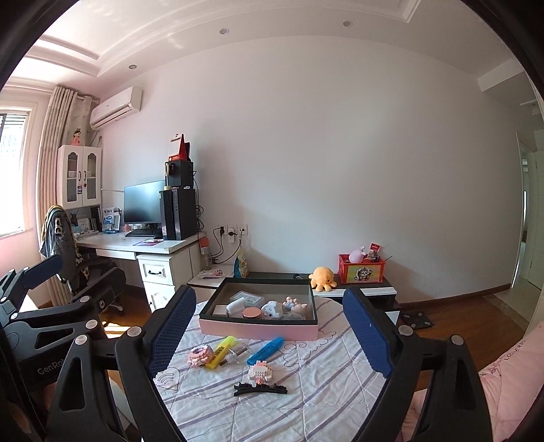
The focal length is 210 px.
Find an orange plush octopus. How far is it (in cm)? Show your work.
Location: (322, 278)
Opposite edges: (318, 266), (325, 290)
Span in pixels = √((325 - 318)² + (290 - 266)²) = 25 px
True span ≈ 17.1 cm
Distance = focal length · true span / span in pixels = 210 · 17.1 / 25 = 143.6 cm
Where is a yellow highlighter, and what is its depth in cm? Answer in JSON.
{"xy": [229, 341], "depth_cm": 42.0}
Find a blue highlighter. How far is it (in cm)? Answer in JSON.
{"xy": [272, 345], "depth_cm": 40.7}
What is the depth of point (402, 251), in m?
1.507
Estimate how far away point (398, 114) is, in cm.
132.2
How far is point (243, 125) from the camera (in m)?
1.543
